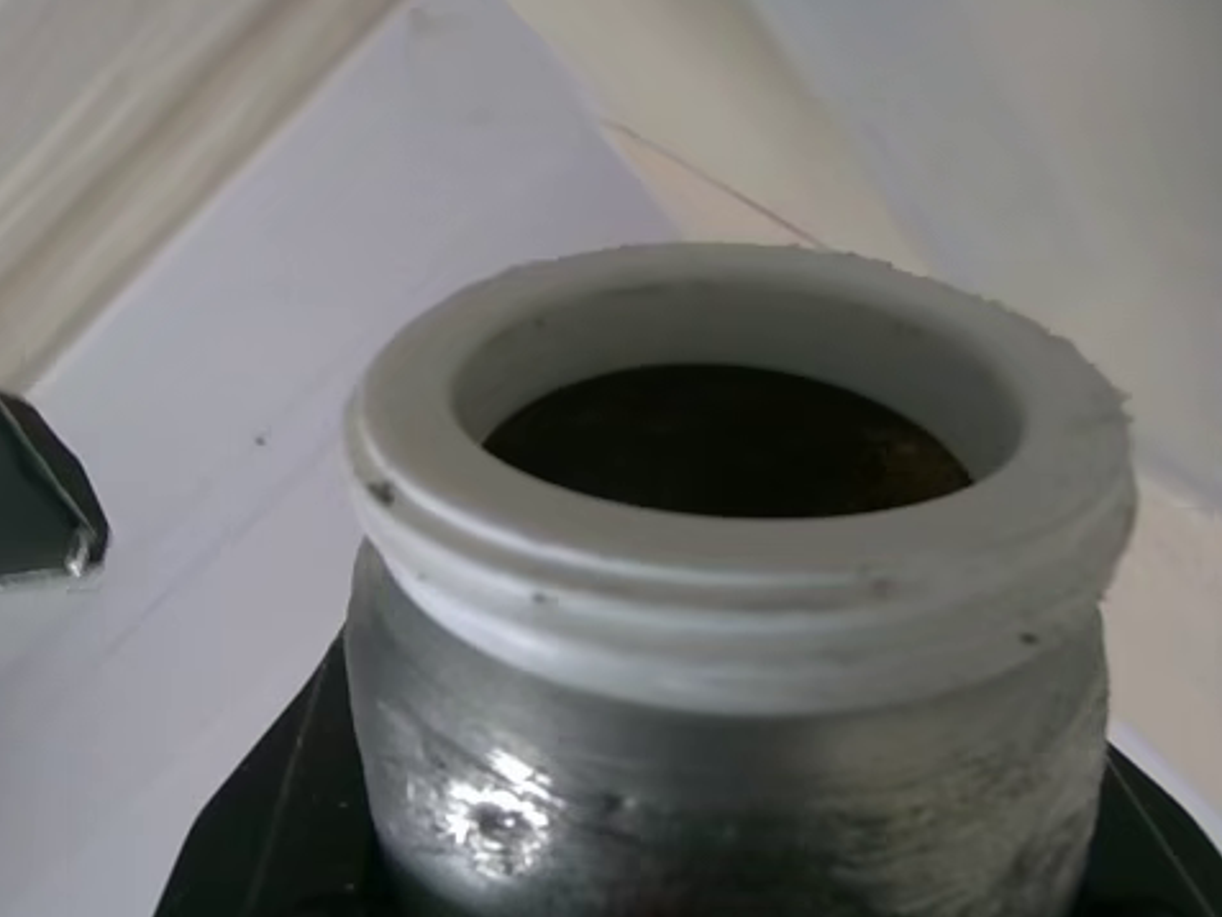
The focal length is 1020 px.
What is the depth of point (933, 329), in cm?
6.1
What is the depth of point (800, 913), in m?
0.054
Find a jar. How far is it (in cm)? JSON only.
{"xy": [703, 713], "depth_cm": 5.2}
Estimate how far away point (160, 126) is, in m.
0.887
